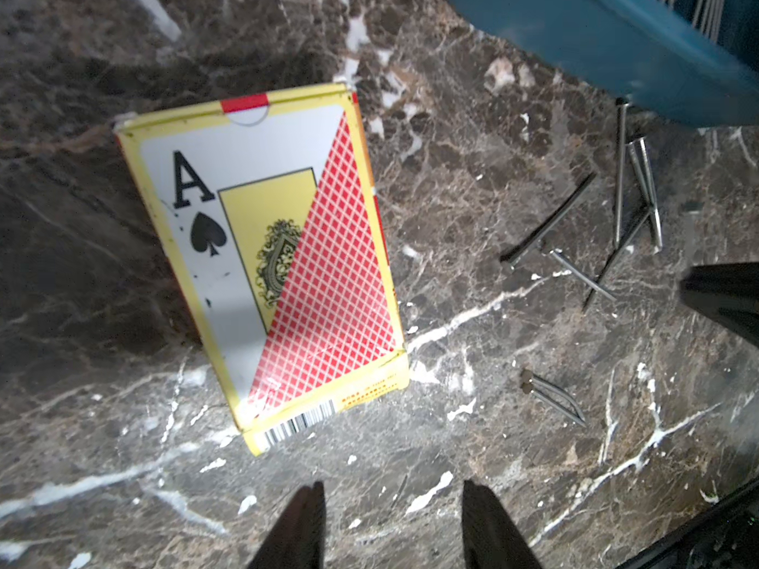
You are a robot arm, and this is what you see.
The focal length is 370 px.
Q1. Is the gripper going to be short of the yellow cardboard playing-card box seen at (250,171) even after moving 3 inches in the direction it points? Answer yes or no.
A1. No.

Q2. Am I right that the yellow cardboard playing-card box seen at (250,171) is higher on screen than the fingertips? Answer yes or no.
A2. Yes.

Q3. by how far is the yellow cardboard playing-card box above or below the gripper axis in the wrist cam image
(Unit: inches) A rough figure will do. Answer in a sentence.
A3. In the wrist camera image, the vertical offset of the yellow cardboard playing-card box from the gripper's pointing line is 3 inches up.

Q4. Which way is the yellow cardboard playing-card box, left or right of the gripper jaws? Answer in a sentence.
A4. The yellow cardboard playing-card box lies to the gripper's left.

